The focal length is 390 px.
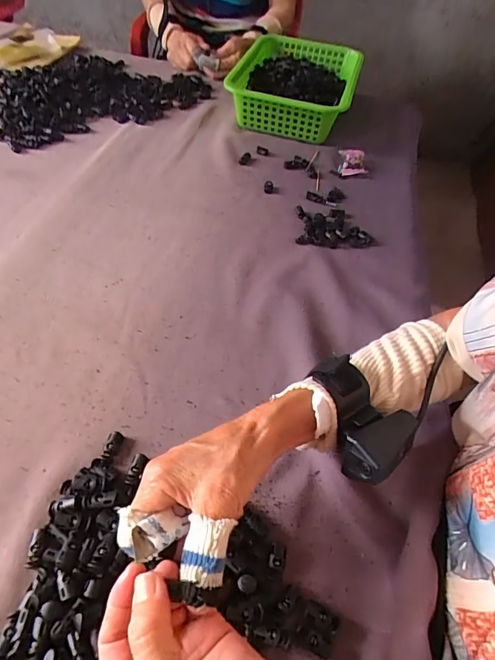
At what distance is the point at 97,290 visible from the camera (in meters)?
0.483

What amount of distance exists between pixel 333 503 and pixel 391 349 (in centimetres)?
14.6

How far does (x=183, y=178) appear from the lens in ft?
2.033

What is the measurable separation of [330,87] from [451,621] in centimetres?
81.2

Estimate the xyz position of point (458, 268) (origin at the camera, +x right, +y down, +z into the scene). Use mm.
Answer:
(942, -275, 1761)

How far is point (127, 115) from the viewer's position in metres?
0.733

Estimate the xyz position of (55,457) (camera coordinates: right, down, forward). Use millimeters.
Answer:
(-174, 116, 358)

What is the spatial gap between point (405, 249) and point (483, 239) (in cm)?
116.4

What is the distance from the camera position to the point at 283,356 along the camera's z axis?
0.440 m

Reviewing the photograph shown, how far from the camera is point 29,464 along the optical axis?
35.4 cm

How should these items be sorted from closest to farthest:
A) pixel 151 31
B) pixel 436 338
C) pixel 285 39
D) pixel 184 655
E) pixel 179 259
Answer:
1. pixel 184 655
2. pixel 436 338
3. pixel 179 259
4. pixel 285 39
5. pixel 151 31

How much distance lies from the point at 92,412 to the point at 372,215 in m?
0.494

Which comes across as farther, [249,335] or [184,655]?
[249,335]

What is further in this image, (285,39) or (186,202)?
(285,39)

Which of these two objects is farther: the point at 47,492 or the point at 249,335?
the point at 249,335

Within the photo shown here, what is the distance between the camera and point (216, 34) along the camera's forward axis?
1.051 metres

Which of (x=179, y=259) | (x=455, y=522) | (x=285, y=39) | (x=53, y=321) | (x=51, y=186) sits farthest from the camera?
(x=285, y=39)

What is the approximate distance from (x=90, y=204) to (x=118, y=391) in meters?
0.310

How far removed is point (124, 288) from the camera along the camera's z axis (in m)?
0.487

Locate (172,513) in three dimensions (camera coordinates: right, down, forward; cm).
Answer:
(-4.7, 11.5, 24.8)

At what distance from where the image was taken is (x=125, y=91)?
765mm

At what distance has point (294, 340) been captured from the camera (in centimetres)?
45.0

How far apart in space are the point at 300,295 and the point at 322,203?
0.213 m
